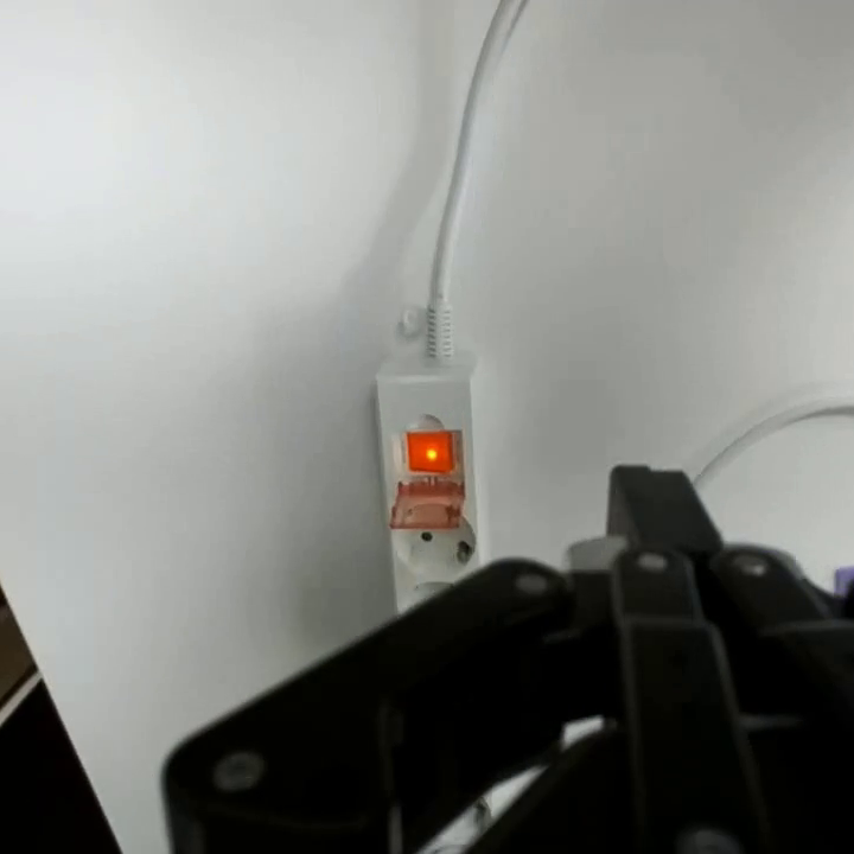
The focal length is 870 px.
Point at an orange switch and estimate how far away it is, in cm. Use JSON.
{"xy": [431, 446], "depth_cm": 41.0}
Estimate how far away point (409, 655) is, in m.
0.103
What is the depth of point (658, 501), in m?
0.152
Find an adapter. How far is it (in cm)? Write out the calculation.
Position in the image: (426, 395)
Opposite edges: (385, 485), (478, 479)
Size in pixels = √((478 − 385)² + (485 − 479)²) = 93 px
Real size ≈ 4.5 cm
Distance = focal length × real size / size in pixels = 870 × 4.5 / 93 = 42.1 cm
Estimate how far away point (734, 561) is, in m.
0.129
